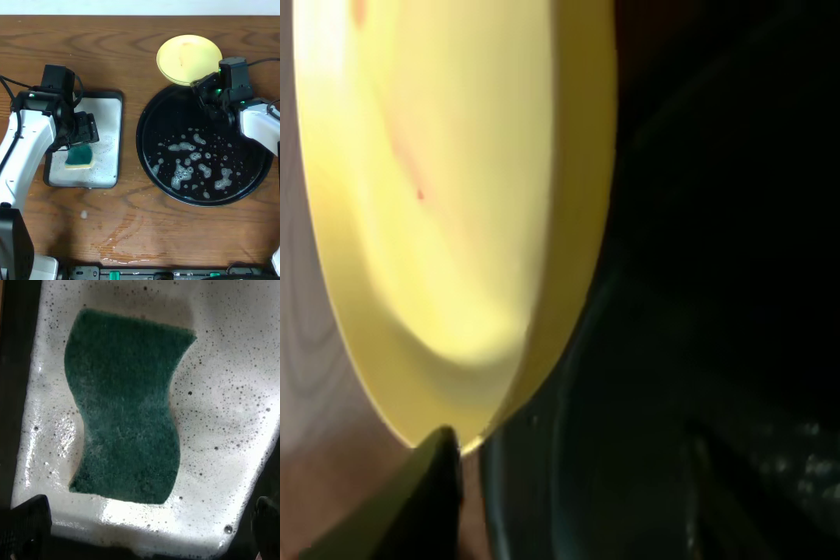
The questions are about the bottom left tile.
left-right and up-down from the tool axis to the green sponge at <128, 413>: Left 1.6 cm / up 0.2 cm.
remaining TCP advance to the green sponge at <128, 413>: 8.4 cm.
